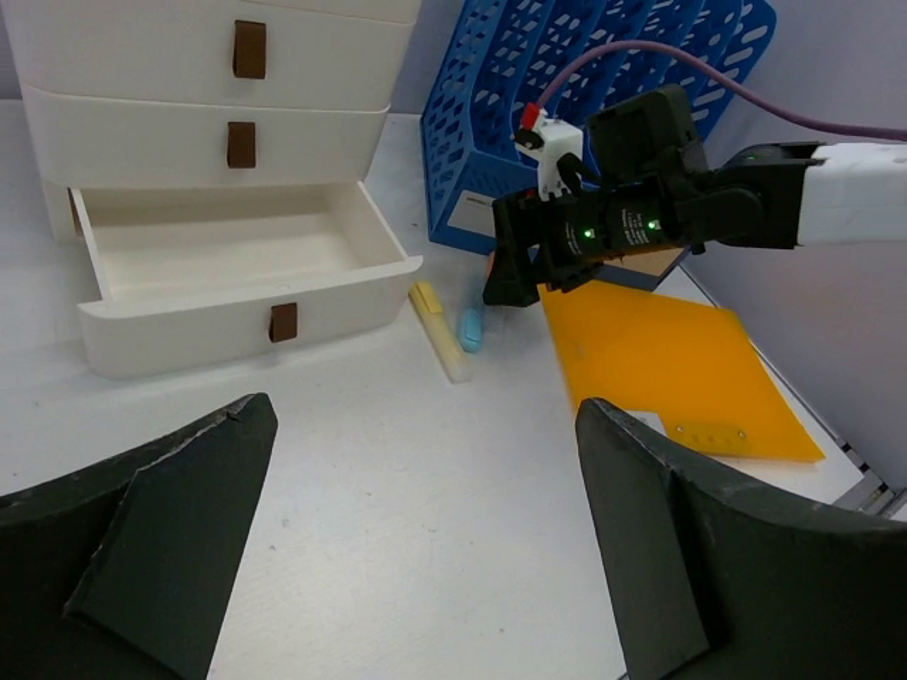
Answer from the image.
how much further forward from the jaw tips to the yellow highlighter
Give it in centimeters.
~30.3 cm
